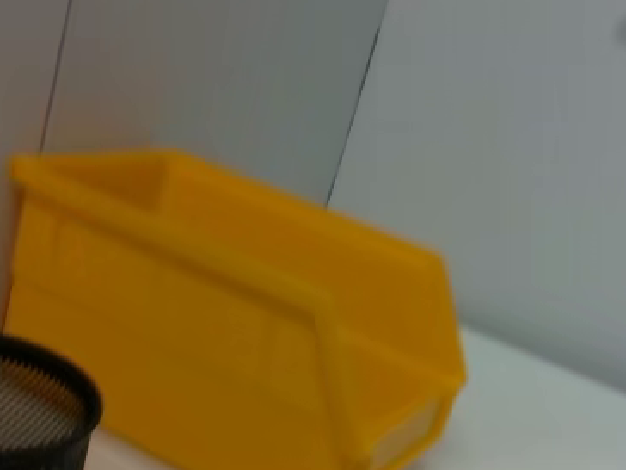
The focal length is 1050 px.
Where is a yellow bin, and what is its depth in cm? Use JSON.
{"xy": [267, 340], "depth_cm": 45.8}
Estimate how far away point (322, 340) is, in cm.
44.2
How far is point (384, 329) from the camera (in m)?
0.569
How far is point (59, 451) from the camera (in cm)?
29.9
